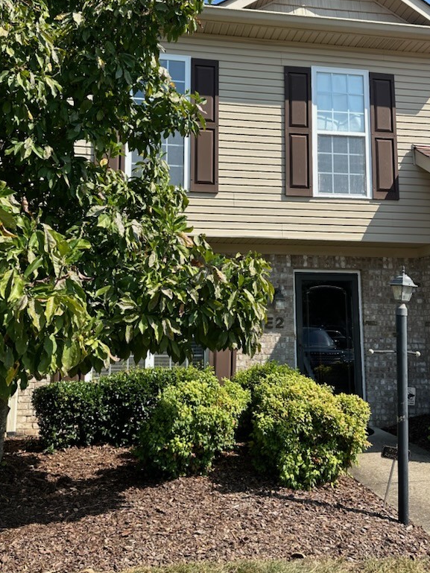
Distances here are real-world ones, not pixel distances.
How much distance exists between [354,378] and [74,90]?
6513 millimetres

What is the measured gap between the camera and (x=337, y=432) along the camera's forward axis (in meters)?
5.49

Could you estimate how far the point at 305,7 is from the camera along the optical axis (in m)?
8.70

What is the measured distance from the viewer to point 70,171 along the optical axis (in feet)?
15.0

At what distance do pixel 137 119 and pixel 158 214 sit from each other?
1.06 meters

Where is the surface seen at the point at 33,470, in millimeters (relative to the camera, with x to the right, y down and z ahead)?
(-1952, 1976, 6010)

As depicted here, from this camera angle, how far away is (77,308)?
324 centimetres

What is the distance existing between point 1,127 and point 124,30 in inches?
52.1

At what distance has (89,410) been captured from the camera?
695 cm

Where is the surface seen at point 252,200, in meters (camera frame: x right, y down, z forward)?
(0.57, -1.34, 8.38)

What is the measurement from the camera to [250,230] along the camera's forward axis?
8.30 metres

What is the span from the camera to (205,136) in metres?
8.28

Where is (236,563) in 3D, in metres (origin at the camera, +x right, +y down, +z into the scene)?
(0.15, 1.90, 3.90)

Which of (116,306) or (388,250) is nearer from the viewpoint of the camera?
(116,306)

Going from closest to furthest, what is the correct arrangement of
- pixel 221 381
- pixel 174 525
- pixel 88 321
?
pixel 88 321 < pixel 174 525 < pixel 221 381

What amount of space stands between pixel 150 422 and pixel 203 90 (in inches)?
204

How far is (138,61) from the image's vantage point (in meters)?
4.78

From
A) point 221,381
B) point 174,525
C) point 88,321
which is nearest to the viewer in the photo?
point 88,321

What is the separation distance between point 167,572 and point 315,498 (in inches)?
75.1

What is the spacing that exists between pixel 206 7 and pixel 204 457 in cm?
627

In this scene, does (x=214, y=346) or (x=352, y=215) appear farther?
(x=352, y=215)

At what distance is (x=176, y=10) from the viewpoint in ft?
15.2

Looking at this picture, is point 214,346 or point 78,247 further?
point 214,346
